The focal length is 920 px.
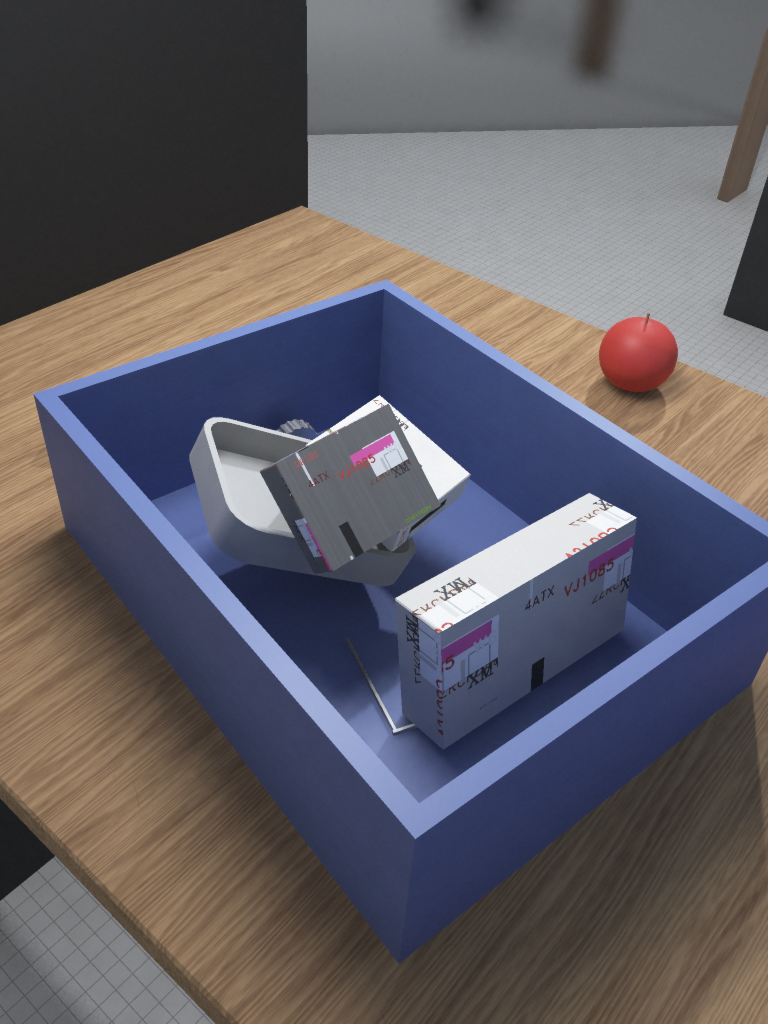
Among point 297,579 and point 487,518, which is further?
point 487,518

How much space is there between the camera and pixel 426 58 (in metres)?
3.678

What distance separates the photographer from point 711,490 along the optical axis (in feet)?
1.872

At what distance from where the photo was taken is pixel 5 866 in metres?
1.311

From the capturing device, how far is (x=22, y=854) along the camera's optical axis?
1.328m

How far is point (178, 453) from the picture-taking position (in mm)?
707

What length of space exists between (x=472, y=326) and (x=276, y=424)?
28.9 cm

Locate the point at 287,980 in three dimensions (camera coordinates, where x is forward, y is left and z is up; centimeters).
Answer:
(45.5, 4.8, -23.1)

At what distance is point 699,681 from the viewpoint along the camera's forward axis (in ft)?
1.728

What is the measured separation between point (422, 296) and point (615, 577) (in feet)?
1.635

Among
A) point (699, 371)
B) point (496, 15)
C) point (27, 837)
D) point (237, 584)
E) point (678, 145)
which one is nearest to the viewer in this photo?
point (237, 584)

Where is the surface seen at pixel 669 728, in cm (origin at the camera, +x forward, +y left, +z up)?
(54.2, -16.8, -12.7)

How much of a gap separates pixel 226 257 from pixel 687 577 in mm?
665

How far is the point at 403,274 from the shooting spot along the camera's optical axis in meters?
1.031

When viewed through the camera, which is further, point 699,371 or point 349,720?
point 699,371

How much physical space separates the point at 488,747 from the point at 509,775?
0.148 m

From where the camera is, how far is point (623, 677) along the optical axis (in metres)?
0.455
